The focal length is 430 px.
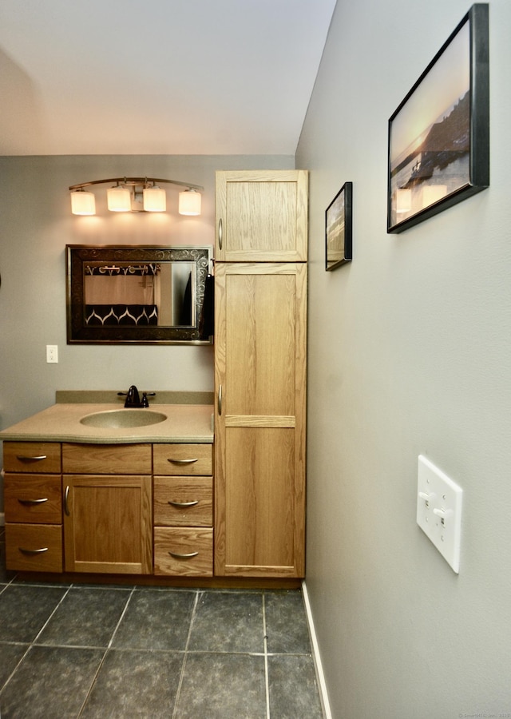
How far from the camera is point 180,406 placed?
2.83 metres

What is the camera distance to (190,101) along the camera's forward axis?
83.5 inches

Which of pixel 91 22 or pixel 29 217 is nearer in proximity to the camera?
pixel 91 22

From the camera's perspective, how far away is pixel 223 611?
2121 mm

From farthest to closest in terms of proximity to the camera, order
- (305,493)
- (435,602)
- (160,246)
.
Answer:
(160,246) → (305,493) → (435,602)

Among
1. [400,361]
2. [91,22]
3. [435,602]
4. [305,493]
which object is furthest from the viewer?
[305,493]

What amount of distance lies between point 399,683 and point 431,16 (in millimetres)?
1199

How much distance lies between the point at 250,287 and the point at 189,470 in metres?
0.99

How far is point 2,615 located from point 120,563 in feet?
1.87

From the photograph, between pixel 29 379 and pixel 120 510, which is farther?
pixel 29 379

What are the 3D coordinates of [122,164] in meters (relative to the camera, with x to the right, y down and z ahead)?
(-0.86, -1.26, 2.78)

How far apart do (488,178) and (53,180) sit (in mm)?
2941

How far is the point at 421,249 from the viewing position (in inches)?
29.1

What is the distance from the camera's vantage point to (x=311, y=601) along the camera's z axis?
2002 mm

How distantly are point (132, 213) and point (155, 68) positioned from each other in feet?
3.50

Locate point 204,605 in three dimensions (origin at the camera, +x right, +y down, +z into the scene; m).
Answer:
(-0.26, 1.24, 2.17)

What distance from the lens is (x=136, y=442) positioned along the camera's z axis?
221cm

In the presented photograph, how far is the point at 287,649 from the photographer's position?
1.87 m

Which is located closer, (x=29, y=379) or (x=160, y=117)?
(x=160, y=117)

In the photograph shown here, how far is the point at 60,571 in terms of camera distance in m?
2.27

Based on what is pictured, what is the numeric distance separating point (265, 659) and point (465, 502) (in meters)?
1.65

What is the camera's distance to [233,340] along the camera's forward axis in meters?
2.17

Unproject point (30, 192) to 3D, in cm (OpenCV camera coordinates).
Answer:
(-147, -109, 280)
